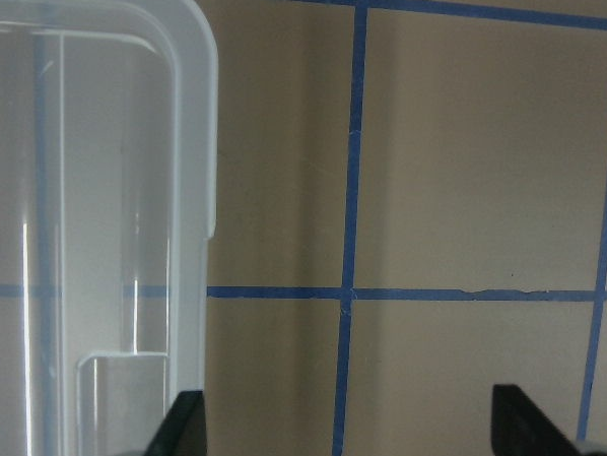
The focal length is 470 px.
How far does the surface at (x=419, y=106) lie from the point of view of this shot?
Approximately 0.387 metres
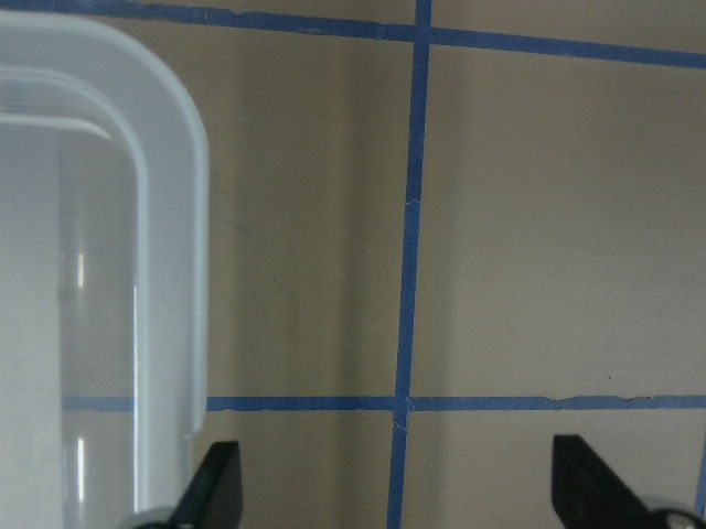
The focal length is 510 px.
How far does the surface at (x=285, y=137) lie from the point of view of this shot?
Approximately 0.312 metres
